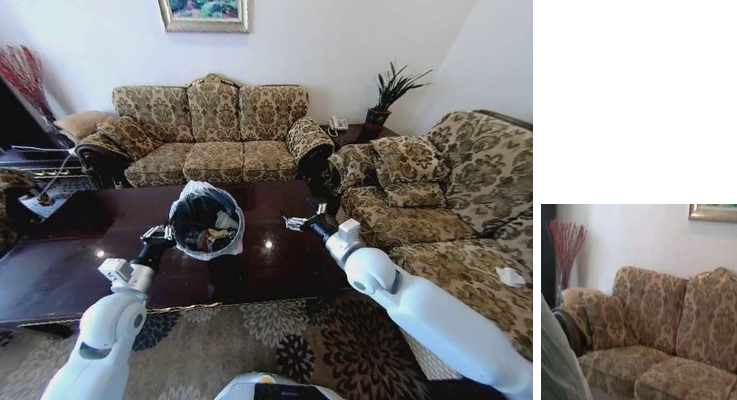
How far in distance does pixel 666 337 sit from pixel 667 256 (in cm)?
67.0

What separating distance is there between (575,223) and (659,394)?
2.17 m

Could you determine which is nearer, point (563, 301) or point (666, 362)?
point (666, 362)

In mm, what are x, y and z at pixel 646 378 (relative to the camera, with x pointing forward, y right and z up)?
(1454, 48, -360)

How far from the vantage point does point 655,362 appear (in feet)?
5.71

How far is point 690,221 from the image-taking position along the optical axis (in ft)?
7.29

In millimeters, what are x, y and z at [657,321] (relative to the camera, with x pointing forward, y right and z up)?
(2044, 162, -130)

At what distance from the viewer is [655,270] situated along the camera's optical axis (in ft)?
7.98

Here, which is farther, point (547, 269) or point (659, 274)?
point (547, 269)

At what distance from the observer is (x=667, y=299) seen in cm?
203.3

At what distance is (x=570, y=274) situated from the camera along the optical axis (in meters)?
3.07

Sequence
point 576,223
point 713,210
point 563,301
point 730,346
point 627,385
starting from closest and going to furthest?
point 627,385
point 730,346
point 713,210
point 563,301
point 576,223

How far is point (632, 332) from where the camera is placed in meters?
2.09

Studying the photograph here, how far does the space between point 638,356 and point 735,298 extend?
82.4 centimetres

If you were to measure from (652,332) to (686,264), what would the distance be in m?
0.61

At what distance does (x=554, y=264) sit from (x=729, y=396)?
2.56 metres

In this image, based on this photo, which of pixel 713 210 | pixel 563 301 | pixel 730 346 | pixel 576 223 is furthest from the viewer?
pixel 576 223

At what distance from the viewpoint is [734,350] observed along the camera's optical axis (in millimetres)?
1691

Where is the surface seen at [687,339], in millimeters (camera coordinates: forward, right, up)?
(1894, 395, -233)

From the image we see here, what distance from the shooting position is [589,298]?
1952 millimetres

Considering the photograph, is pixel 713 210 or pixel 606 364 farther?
pixel 713 210

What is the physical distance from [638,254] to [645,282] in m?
0.46

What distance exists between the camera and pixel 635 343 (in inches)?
81.32
